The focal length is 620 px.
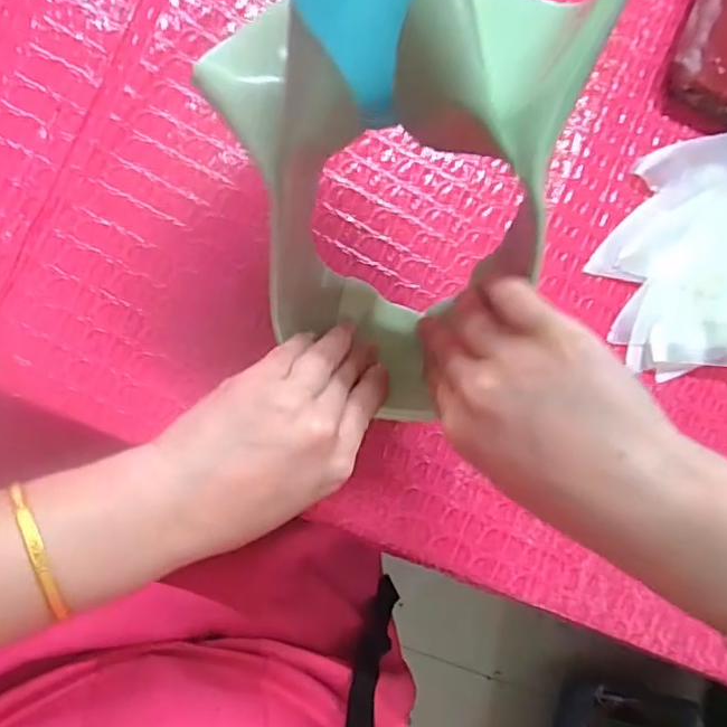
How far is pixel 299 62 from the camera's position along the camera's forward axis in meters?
0.226

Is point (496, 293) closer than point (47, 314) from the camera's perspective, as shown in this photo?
Yes

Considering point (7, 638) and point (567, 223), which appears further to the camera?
point (567, 223)

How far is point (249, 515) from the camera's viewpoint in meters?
0.240

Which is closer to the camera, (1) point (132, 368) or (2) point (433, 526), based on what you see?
(1) point (132, 368)

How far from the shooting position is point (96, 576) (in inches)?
8.16

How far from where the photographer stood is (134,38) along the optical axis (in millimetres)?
322

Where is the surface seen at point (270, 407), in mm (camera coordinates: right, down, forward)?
(-39, 18, 243)

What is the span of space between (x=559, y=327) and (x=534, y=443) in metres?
0.042

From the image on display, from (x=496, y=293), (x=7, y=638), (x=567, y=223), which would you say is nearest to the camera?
(x=7, y=638)

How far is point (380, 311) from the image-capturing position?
0.331 metres

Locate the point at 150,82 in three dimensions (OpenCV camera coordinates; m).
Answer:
(-0.113, -0.145, 0.322)

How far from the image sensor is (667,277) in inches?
15.88

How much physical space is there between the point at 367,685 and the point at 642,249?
13.03 inches

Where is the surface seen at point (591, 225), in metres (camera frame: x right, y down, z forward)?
(0.130, -0.079, 0.396)

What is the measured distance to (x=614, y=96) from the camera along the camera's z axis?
41.1 cm

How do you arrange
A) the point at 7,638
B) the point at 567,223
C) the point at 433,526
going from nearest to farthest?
the point at 7,638
the point at 433,526
the point at 567,223

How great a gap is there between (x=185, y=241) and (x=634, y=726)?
3.877 feet

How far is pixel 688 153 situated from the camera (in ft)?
1.375

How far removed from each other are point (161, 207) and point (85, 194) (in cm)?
3.8

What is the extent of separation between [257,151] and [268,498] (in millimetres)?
135

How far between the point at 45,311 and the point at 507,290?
218 mm

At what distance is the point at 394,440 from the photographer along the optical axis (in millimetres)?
343
